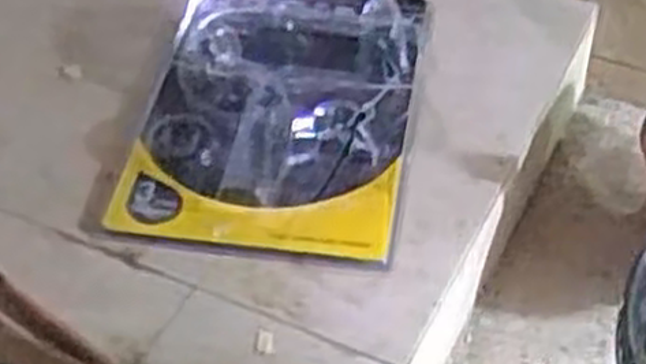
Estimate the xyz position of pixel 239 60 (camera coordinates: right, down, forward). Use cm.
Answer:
(-8.6, -12.5, 111.6)

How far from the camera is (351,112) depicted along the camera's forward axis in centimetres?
106.9

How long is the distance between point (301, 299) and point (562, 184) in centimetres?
42.4

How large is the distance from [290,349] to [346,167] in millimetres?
210

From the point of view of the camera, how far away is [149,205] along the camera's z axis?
1001 millimetres

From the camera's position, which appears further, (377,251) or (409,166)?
(409,166)

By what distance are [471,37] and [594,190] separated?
0.734 feet

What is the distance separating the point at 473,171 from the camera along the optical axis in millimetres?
1067

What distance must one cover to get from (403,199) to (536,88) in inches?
8.95

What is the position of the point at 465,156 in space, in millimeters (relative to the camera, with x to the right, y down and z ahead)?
(143, -25, 1077)

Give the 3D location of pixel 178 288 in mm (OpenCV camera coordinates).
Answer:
(-125, 91, 948)

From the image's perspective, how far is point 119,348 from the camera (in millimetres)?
921

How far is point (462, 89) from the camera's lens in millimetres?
1152

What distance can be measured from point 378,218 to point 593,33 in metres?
0.423

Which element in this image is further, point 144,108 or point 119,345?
point 144,108

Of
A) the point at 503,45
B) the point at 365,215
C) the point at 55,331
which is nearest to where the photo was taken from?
the point at 55,331

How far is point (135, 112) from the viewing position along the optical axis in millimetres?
1101

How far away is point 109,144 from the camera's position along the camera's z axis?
1075 mm

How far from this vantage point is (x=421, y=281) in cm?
94.5

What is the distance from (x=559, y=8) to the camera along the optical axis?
1248mm

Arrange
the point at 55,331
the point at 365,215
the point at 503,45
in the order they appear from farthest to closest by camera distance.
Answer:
the point at 503,45 > the point at 365,215 > the point at 55,331

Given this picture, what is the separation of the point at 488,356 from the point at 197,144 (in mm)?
350

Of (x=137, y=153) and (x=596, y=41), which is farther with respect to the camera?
(x=596, y=41)
